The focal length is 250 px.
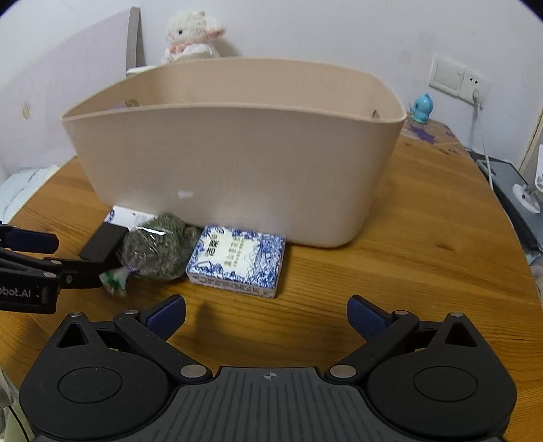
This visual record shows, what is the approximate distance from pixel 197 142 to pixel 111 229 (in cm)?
10.6

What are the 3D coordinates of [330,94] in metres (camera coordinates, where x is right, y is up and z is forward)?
(0.072, 0.177, 0.268)

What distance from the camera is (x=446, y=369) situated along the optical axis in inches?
1.93

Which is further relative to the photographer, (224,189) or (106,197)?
(106,197)

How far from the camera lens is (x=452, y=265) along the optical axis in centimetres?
19.9

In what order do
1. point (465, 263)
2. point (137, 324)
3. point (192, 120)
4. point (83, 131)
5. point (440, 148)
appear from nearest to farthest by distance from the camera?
point (137, 324), point (192, 120), point (83, 131), point (465, 263), point (440, 148)

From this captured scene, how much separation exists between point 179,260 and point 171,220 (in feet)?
0.123

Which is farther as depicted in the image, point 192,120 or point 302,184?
point 302,184

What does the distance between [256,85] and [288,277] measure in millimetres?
247

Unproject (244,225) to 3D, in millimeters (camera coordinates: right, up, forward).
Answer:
(-20, 10, 190)

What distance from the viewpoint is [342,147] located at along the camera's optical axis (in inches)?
5.06

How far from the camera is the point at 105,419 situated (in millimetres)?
34

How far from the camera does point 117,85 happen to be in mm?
222

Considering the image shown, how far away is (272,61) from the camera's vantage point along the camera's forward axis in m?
0.256

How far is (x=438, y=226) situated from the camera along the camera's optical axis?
0.233 meters

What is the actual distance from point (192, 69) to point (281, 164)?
0.254m

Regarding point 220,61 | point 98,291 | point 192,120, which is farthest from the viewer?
point 220,61

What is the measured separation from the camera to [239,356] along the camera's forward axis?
14.9 cm

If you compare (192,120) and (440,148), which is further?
(440,148)

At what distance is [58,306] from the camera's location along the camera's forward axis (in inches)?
6.23

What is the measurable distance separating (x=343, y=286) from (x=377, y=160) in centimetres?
9.6

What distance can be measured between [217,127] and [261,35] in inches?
21.59

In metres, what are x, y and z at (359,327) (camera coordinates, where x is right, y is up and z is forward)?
(0.044, -0.044, 0.114)
